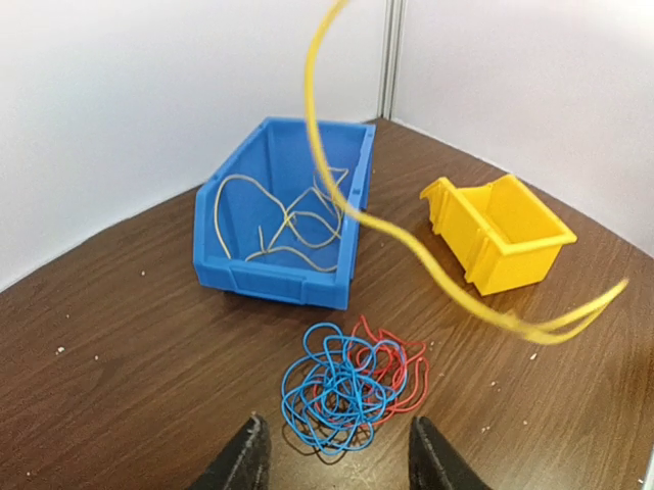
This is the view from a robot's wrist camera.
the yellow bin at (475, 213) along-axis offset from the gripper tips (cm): 27.6
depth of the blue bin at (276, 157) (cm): 47.1
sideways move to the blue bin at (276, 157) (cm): left by 9.0
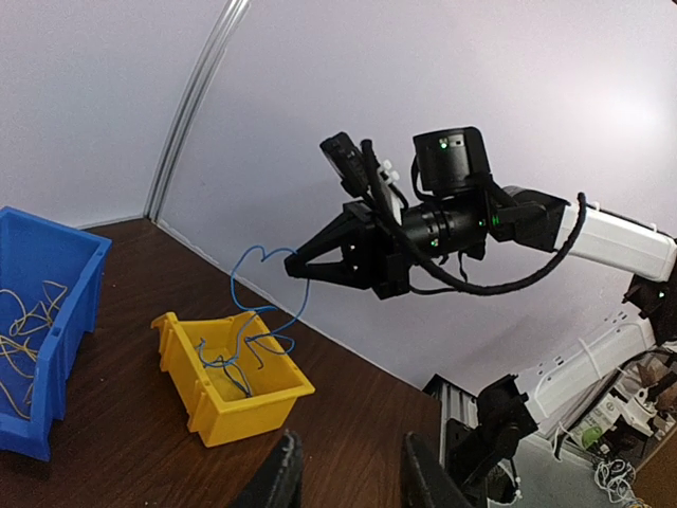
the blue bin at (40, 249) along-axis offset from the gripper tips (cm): 22.2
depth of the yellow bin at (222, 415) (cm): 28.1
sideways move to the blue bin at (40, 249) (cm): left by 36.1
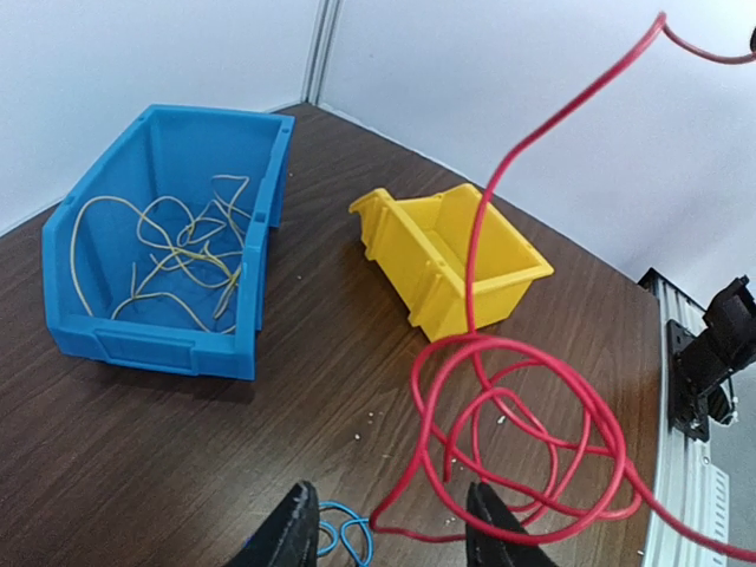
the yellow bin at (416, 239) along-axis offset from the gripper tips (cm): 25.3
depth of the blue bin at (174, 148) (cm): 34.5
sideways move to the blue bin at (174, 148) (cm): left by 22.1
